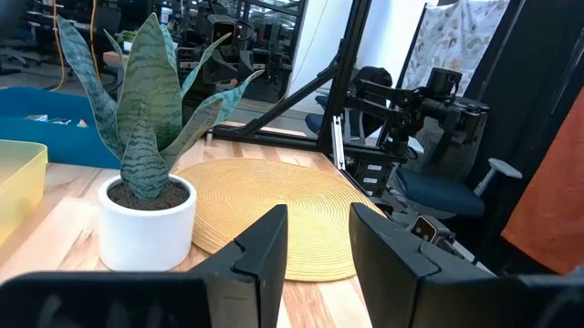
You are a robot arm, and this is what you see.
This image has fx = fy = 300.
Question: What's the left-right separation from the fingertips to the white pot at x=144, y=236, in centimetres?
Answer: left 15.5 centimetres

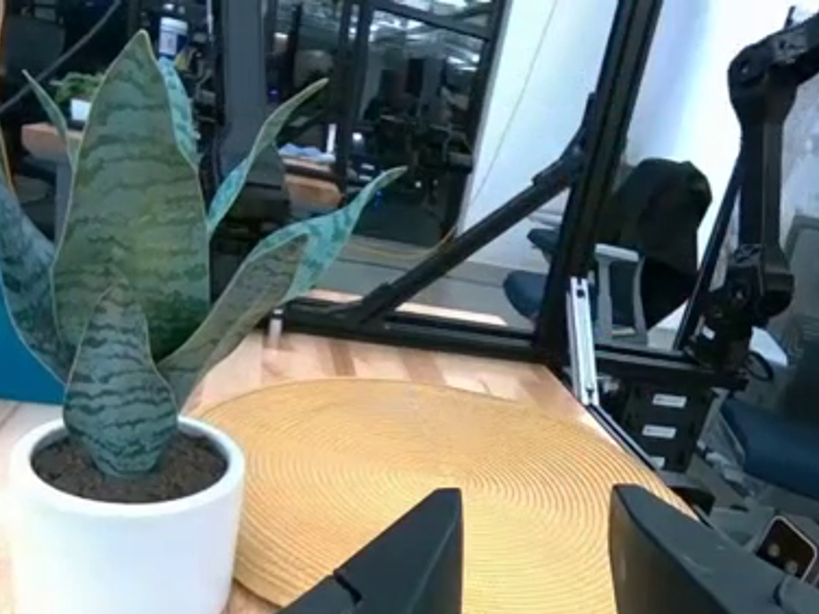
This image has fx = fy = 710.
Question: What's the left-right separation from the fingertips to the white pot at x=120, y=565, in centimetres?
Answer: left 15.5 centimetres

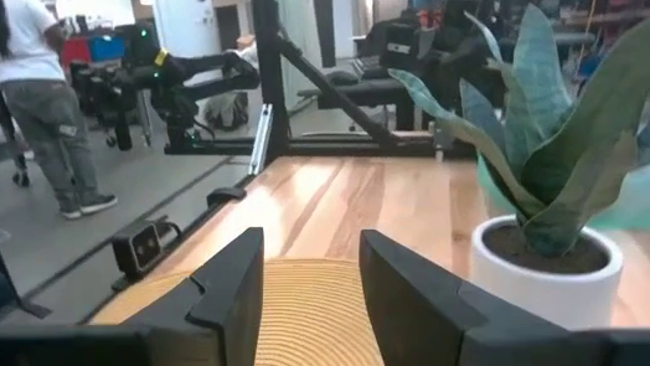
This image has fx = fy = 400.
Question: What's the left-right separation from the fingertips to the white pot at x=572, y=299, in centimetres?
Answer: right 18.3 centimetres

